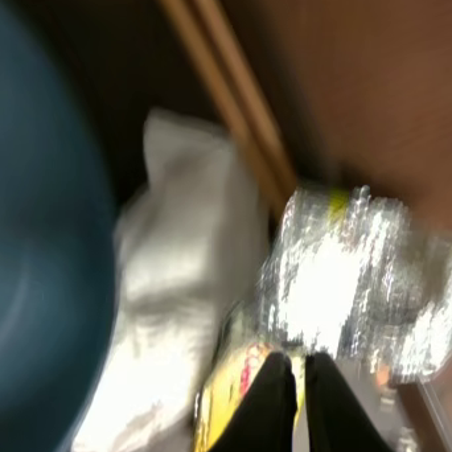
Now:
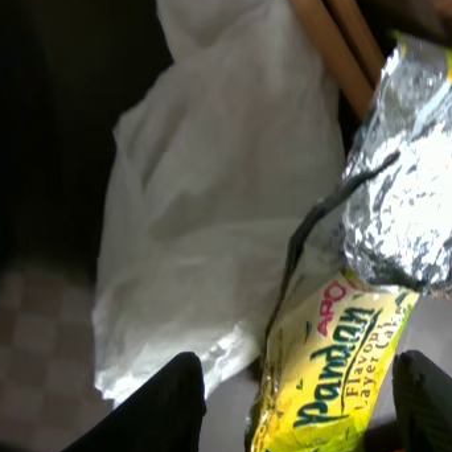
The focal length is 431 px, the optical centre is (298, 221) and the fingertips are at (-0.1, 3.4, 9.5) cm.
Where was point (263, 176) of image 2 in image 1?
[209, 270]
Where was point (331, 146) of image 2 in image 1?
[261, 245]
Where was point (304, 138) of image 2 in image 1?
[242, 242]
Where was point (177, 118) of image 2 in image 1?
[150, 227]
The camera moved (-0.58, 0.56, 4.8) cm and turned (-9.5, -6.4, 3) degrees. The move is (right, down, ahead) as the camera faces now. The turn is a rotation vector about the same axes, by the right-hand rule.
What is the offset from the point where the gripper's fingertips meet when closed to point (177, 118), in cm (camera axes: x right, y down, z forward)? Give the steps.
In image 1: (150, 227)
Lens distortion: small
Corrected for the turn = (150, 227) rotated by (9.5, 6.4, -3) degrees = (200, 162)
Parallax in y = 162 - 118 = 44 px
Pixels from centre = 162 - 221 = -59 px
Depth = (focal length × move down - pixels from centre × move ahead) / parallax = (431 × 0.56 - (-59) × 4.8) / 44 = (241.36 - (-283.2)) / 44 = 524.56 / 44 = 11.9 cm
Right of the camera = (x - centre x) × depth / focal length = (177 - 298) × 11.9 / 431 = -3.3 cm
Down from the camera = (y - centre y) × depth / focal length = (118 - 221) × 11.9 / 431 = -2.8 cm
Offset = (right, down, depth) - fingertips = (-3.3, -2.8, 11.9) - (-0.1, 3.4, 9.5) = (-3.2, -6.2, 2.4) cm
Between the fingers? no
